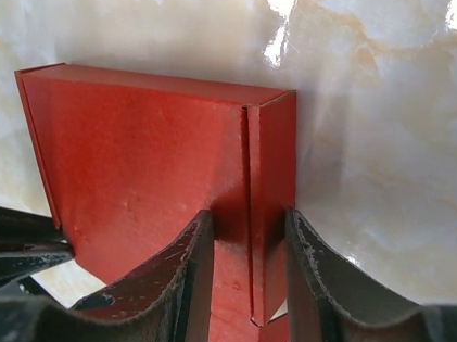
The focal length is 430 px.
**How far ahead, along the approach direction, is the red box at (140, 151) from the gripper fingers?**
2.2 cm forward.

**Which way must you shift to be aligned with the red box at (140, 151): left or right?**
Confirmed: left.

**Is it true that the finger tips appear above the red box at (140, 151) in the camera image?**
No.

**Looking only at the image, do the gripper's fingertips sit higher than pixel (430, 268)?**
Yes.

